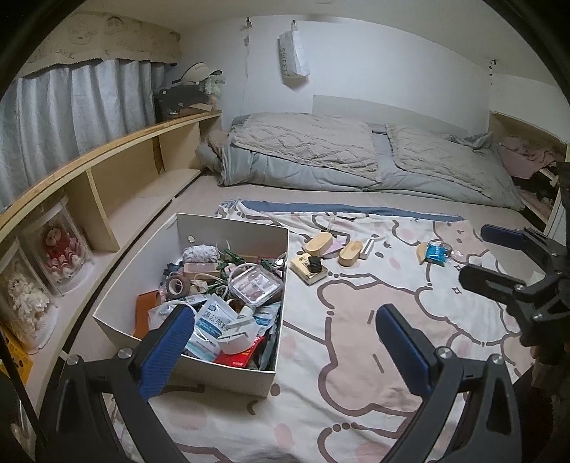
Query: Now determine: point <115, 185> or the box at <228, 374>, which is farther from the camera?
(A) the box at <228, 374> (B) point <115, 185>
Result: (B)
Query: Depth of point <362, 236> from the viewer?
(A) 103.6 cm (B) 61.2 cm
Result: (B)
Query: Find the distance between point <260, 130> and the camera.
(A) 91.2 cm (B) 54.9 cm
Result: (A)
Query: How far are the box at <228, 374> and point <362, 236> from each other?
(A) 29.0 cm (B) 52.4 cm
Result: (B)
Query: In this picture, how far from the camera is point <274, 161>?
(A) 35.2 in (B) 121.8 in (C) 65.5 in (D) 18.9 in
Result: (A)
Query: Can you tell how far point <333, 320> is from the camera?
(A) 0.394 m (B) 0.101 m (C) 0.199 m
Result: (A)
